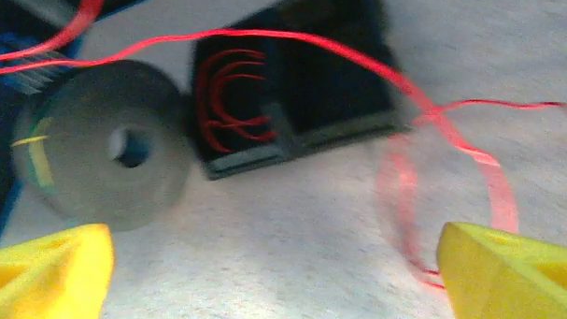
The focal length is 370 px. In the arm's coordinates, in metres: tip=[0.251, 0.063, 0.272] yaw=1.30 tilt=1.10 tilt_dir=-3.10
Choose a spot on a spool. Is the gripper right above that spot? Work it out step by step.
Spool: pixel (100, 145)
Where the gripper would land: (448, 298)
Error right in the picture ≈ -0.294 m
Error up in the picture ≈ 0.151 m
Picture right, in the arm's axes = (cos(yaw), sin(yaw)) = (cos(1.30), sin(1.30)) = (0.267, 0.964)
Picture up, in the arm's axes = (-sin(yaw), cos(yaw)) = (-0.964, 0.267)
Move = error right × picture right + error up × picture up = -0.294 × (0.267, 0.964) + 0.151 × (-0.964, 0.267) = (-0.224, -0.243) m
New position = tip + move = (0.251, 0.063) + (-0.224, -0.243) = (0.027, -0.180) m
Length of the move = √((-0.224)² + (-0.243)²) = 0.330 m
Lined up (within 0.02 m)? 0.330 ≥ 0.02, so no
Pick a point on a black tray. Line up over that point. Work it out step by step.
Black tray: pixel (324, 74)
Where the gripper would land: (448, 298)
Error right in the picture ≈ -0.081 m
Error up in the picture ≈ 0.244 m
Picture right, in the arm's axes = (cos(yaw), sin(yaw)) = (cos(1.30), sin(1.30)) = (0.267, 0.964)
Picture up, in the arm's axes = (-sin(yaw), cos(yaw)) = (-0.964, 0.267)
Move = error right × picture right + error up × picture up = -0.081 × (0.267, 0.964) + 0.244 × (-0.964, 0.267) = (-0.257, -0.013) m
New position = tip + move = (0.251, 0.063) + (-0.257, -0.013) = (-0.006, 0.050) m
Length of the move = √((-0.257)² + (-0.013)²) = 0.257 m
Lined up before the move (within 0.02 m)? 0.257 ≥ 0.02, so no
